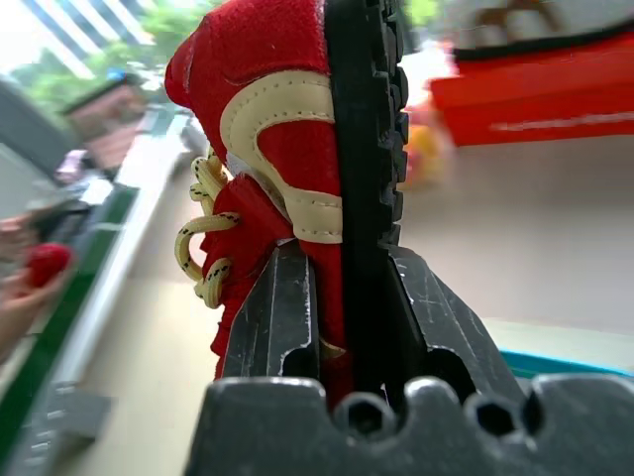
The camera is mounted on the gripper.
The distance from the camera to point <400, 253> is 8 centimeters.
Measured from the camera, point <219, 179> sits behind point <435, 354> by 6 centimeters.
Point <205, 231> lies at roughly 10 centimeters from the camera.
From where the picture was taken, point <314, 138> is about 7 centimeters away.
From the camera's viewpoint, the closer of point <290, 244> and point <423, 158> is point <290, 244>.
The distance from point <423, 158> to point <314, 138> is 31 centimeters.
